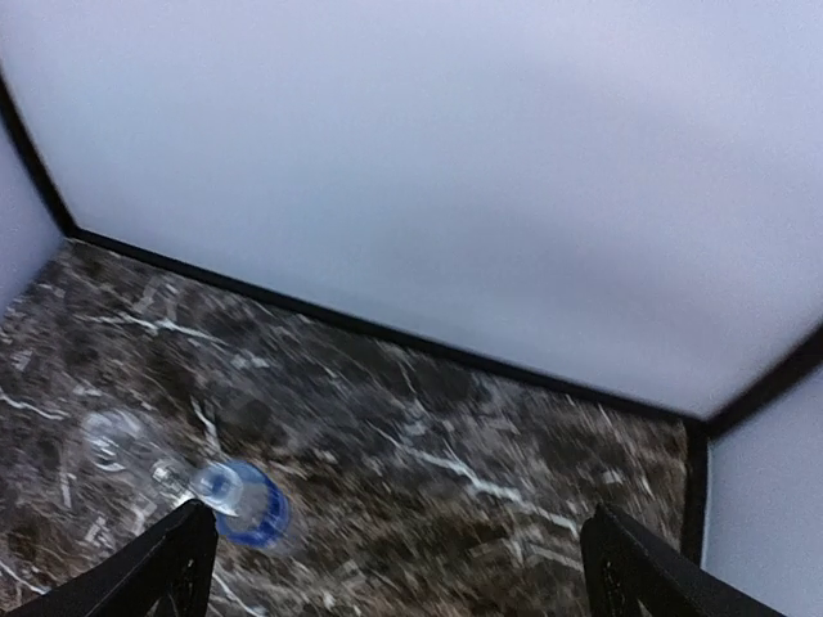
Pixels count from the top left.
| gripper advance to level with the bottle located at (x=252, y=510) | 0.132 meters |
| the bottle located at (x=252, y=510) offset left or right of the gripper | left by 0.107 meters |
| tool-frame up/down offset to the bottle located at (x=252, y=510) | down by 0.167 meters |
